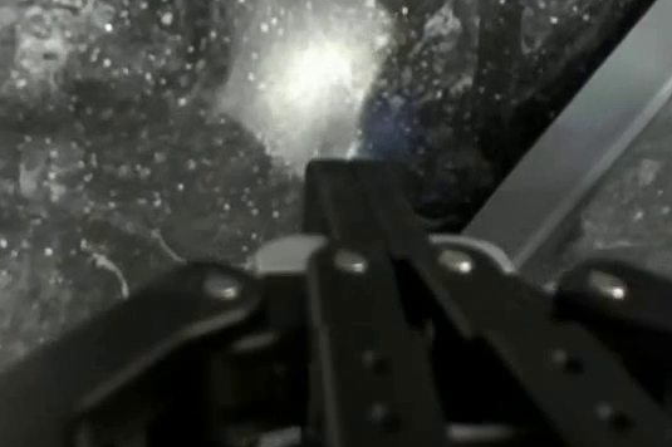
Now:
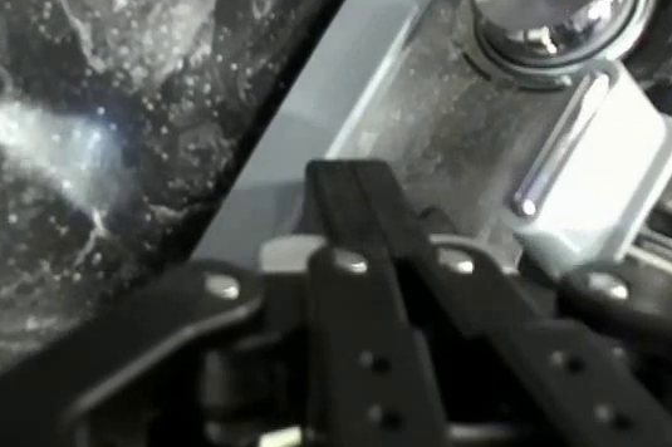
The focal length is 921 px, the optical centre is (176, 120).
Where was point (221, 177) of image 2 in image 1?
[478, 194]
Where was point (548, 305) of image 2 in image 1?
on the gripper
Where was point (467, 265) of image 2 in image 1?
on the gripper
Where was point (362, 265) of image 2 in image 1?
on the gripper
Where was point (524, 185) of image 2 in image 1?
out of view
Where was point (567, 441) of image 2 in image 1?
on the gripper
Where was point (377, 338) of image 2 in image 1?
on the gripper
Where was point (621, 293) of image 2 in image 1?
on the gripper
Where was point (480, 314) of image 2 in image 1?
on the gripper
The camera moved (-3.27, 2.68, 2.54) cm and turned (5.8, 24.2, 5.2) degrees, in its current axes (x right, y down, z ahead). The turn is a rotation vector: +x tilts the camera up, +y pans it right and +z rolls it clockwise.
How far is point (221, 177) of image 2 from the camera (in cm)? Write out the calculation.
Match in image 1: (478, 194)
Lens distortion: small
Corrected for the turn = (478, 194) rotated by (-5.8, -24.2, -5.2) degrees = (89, 275)
Parallax in x = 89 - 221 = -132 px
Pixels from centre = 89 - 176 = -87 px
Depth = (focal length * move right - pixels from centre * move ahead) / parallax = (921 * (-3.27) - (-87) * 2.54) / (-132) = (-3011.67 - (-220.98)) / (-132) = -2790.69 / (-132) = 21.1 cm
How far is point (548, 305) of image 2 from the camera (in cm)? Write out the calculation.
Match in image 1: it moves with the camera, so can't triangulate
Estimated depth ~ 12.6 cm
